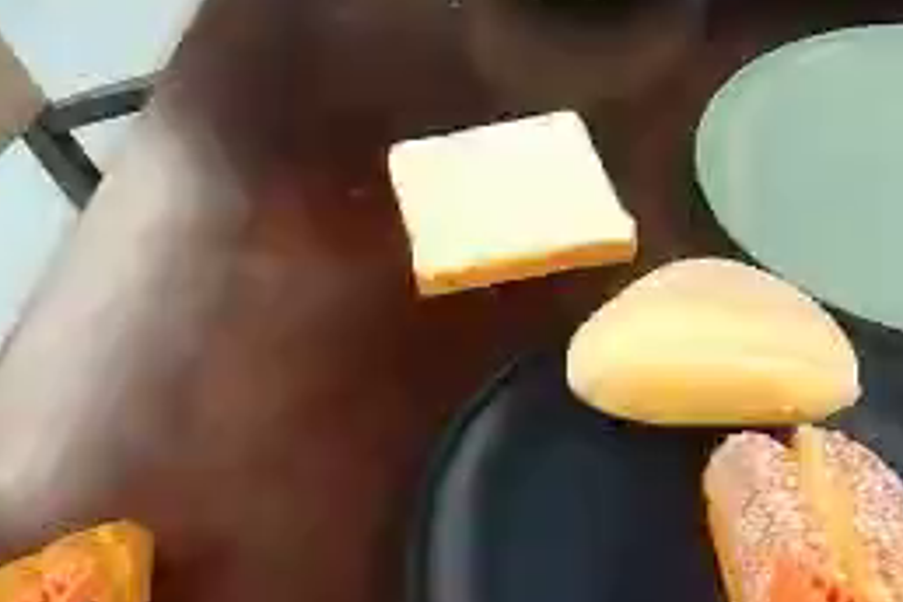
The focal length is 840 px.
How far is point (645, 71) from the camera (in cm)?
52.7
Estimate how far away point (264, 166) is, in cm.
50.6
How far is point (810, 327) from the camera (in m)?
0.32
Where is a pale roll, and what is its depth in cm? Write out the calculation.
Pixel: (708, 344)
Opposite edges: (572, 344), (852, 344)
Span in the image = 852 − 572 = 280 px
Actual span ≈ 10.7 cm
Depth = focal length × actual span ÷ span in the image = 840 × 10.7 ÷ 280 = 32.1 cm
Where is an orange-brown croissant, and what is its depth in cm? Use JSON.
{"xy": [124, 558], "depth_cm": 32.4}
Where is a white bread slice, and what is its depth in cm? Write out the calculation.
Pixel: (512, 197)
Opposite edges: (403, 222), (610, 184)
Span in the image = √((610 − 403)² + (222 − 184)²) = 210 px
Actual span ≈ 11.0 cm
Depth = focal length × actual span ÷ span in the image = 840 × 11.0 ÷ 210 = 44.0 cm
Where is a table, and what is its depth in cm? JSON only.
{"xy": [229, 418], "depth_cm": 39.1}
